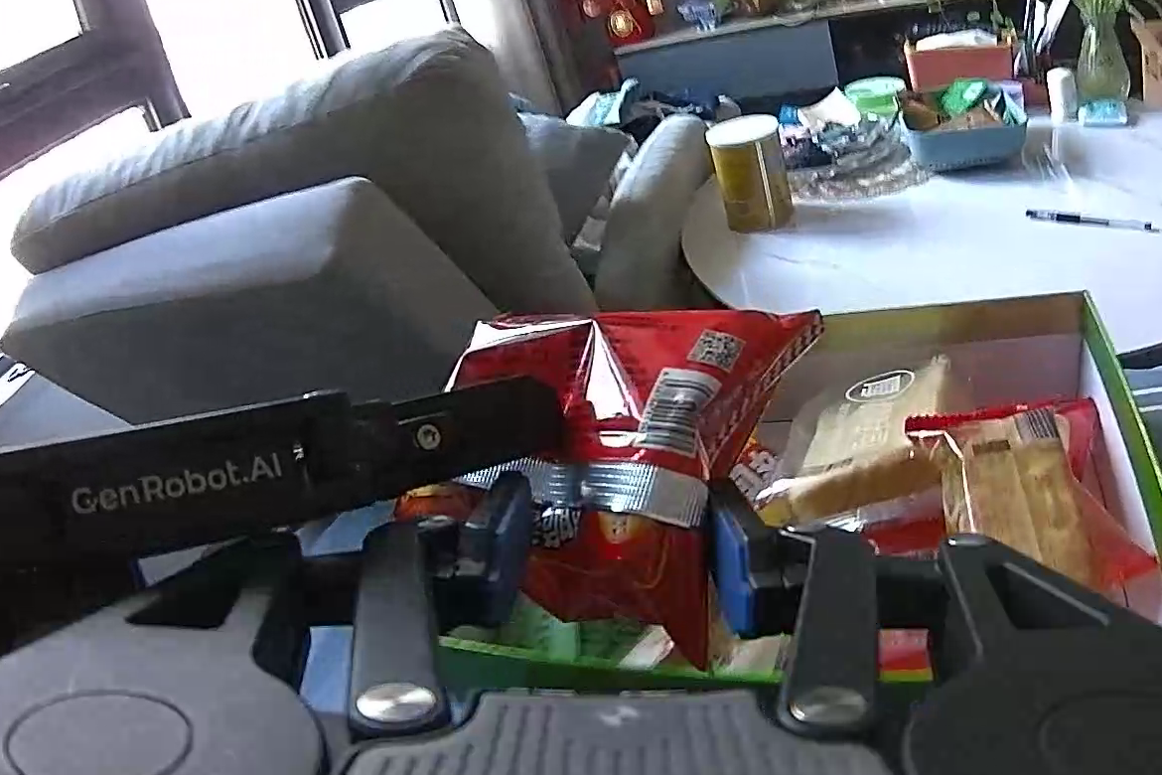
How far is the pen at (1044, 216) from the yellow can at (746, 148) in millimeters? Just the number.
326
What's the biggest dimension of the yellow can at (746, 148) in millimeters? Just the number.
130
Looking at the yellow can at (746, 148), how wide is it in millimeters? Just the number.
75
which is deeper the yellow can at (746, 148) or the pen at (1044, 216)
yellow can
